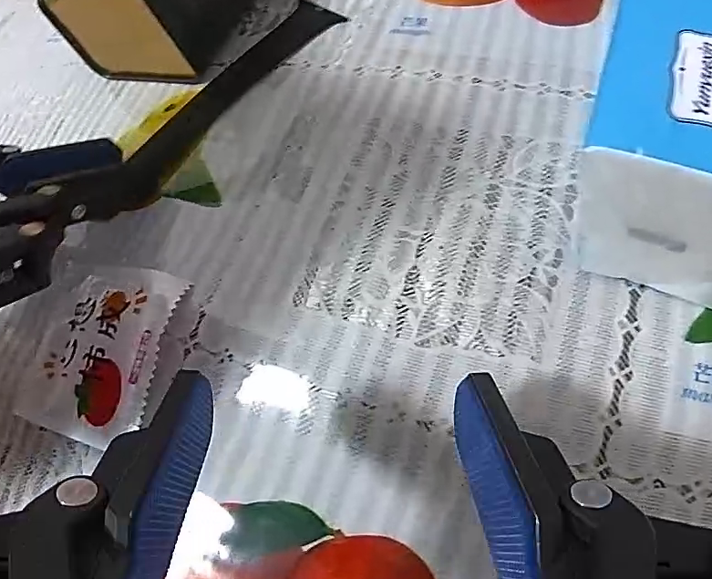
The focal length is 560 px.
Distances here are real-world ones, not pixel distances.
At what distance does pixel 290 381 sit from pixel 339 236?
0.159 ft

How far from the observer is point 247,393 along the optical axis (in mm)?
162

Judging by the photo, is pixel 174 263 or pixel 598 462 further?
pixel 174 263

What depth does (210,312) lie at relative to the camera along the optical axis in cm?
17.7

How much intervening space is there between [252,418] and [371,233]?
2.62 inches

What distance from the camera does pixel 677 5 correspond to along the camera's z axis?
10.8cm

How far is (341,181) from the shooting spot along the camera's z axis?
0.611 feet

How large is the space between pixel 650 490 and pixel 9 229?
0.190 m

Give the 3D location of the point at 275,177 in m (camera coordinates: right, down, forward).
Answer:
(-0.029, -0.040, 0.196)

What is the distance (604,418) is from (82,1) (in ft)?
0.821

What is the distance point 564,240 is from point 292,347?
0.086 m

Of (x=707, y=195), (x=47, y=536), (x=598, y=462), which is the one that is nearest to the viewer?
(x=47, y=536)

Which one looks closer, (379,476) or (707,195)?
(707,195)

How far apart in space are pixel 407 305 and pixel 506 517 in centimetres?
8.3

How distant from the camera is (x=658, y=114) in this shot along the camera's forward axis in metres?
0.100

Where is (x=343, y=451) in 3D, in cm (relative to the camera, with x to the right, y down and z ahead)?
(-0.3, 4.4, 14.7)

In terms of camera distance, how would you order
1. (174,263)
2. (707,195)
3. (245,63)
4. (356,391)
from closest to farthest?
(707,195), (356,391), (174,263), (245,63)

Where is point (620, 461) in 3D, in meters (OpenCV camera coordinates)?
(0.066, 0.044, 0.125)

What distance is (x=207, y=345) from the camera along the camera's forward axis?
0.172 m

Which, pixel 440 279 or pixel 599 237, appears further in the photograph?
pixel 440 279

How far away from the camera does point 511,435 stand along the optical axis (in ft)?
0.317

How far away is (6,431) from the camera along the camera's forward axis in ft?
0.596

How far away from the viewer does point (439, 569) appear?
0.417ft
